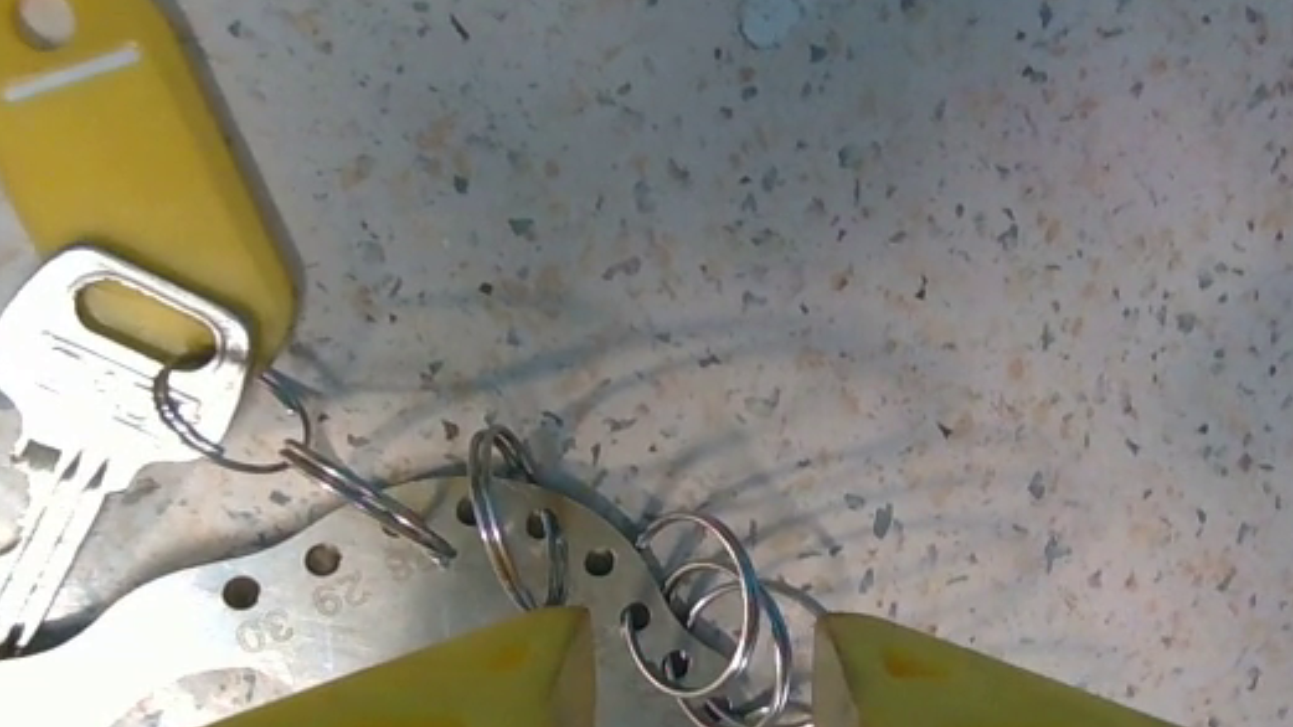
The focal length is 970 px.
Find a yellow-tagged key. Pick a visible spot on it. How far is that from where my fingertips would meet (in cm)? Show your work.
Where the fingertips would meet: pixel (702, 663), depth ≈ 9.3 cm
Yellow-tagged key: pixel (80, 98), depth ≈ 10.0 cm
Ahead = object depth - fingertip depth = 10.0 - 9.3 = 0.7 cm
Right of the fingertips ≈ -6.5 cm
Down from the fingertips ≈ -5.6 cm
Total distance = sqrt(ahead^2 + right^2 + down^2) = sqrt(0.7^2 + (-6.5)^2 + (-5.6)^2) = 8.6 cm
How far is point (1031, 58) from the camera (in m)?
0.134
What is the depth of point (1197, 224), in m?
0.147
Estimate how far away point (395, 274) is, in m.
0.115
